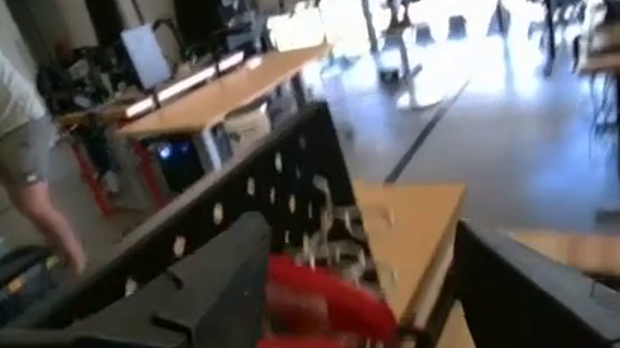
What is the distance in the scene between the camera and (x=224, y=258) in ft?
0.271

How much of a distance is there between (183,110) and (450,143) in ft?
5.559

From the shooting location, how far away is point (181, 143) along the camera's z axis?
9.577ft

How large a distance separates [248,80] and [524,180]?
69.67 inches

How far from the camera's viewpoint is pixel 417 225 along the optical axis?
954 mm

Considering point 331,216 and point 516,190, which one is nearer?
point 331,216

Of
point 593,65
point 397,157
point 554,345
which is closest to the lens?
point 554,345

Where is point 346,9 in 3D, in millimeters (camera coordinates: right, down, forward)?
(324, -1469, 4306)

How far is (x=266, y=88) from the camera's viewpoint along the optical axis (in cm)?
286.4

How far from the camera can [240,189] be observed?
22.7cm

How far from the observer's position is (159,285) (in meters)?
0.073

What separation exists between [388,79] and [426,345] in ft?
13.641

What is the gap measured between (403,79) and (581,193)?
2387 millimetres

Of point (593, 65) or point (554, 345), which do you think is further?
point (593, 65)

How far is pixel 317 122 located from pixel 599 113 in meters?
3.170

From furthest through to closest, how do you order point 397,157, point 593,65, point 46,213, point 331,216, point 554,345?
point 397,157, point 46,213, point 593,65, point 331,216, point 554,345

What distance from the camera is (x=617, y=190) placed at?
7.316 ft

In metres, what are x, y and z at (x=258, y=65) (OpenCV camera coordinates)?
(-0.376, -0.799, 3.576)

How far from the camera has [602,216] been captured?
2.112 metres

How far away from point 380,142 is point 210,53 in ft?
5.239

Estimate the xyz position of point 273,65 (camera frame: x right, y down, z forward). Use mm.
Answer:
(-254, -768, 3434)

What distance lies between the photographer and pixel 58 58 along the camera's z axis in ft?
10.929
